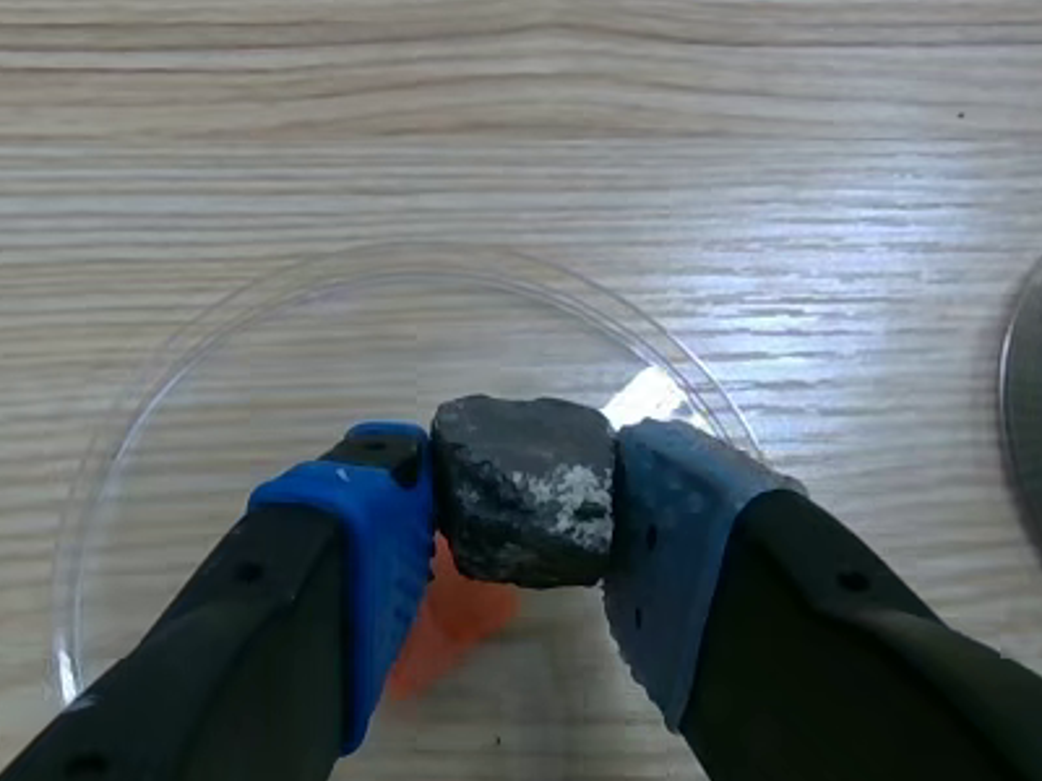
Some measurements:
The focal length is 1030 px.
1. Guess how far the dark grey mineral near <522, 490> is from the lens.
0.126m
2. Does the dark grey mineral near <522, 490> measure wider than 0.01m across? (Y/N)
Y
